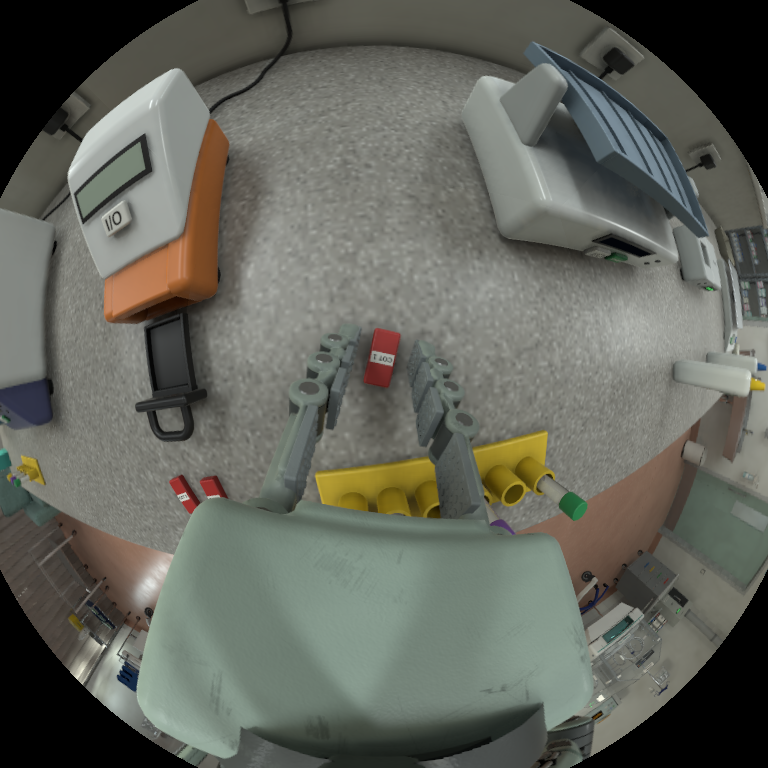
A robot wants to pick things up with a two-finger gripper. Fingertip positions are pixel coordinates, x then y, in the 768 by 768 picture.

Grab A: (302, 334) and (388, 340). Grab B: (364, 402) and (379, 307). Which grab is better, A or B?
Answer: B

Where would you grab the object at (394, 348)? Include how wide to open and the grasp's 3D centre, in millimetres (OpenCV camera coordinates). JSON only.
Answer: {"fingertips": [[352, 351], [409, 363]], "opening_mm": 41, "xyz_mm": [-2, -18, 175]}

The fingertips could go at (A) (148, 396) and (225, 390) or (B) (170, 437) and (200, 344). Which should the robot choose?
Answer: A

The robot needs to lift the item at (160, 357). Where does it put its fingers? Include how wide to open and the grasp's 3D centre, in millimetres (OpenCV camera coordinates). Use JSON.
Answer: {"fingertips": [[146, 386], [219, 365]], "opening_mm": 86, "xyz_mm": [-160, -6, 155]}

